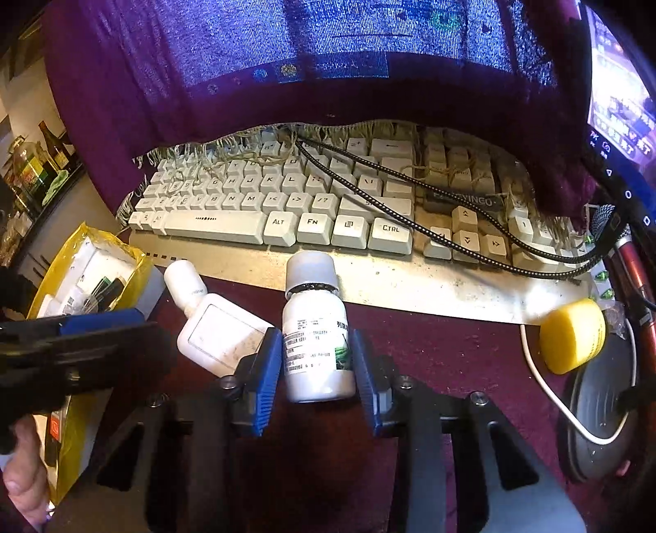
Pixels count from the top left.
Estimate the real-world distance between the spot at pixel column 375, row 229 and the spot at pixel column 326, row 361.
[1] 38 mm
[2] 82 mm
2

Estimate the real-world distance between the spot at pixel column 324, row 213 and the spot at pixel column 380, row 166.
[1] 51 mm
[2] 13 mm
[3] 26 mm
1

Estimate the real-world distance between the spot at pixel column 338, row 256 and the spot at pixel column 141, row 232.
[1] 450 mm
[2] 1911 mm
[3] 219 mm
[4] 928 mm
3

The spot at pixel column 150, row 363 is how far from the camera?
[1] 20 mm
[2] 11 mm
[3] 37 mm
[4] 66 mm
4

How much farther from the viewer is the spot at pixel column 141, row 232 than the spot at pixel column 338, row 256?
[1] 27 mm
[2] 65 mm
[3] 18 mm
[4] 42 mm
2

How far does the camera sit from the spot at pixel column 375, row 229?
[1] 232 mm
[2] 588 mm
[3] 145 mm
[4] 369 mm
3

